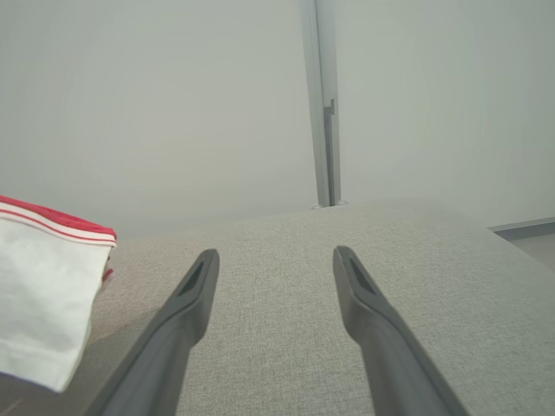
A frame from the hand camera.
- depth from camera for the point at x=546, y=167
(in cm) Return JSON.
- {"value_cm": 80.3}
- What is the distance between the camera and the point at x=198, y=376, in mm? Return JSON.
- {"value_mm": 207}
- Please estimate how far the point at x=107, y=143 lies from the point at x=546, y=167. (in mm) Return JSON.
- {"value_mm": 1175}
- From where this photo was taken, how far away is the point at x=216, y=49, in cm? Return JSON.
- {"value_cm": 64.3}
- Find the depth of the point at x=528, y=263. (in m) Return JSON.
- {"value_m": 0.291}
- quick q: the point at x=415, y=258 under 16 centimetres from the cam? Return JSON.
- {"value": false}
